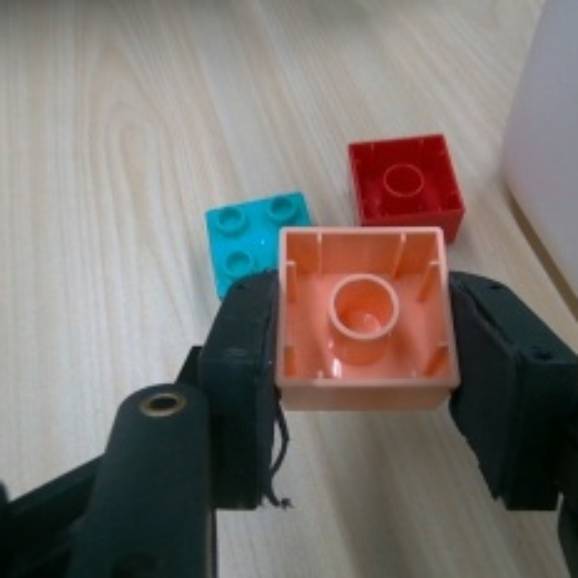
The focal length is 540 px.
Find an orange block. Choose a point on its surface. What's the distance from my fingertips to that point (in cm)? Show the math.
Where the fingertips would meet: pixel (358, 310), depth ≈ 11.2 cm
Orange block: pixel (364, 337), depth ≈ 9.2 cm
Ahead = object depth - fingertip depth = 9.2 - 11.2 = -2.0 cm
Right of the fingertips ≈ 0.0 cm
Down from the fingertips ≈ 0.4 cm
Straight-line distance = sqrt(ahead^2 + right^2 + down^2) = sqrt((-2.0)^2 + 0.0^2 + 0.4^2) = 2.0 cm
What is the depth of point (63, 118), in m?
0.217
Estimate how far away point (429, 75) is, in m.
0.221
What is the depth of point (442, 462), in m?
0.149
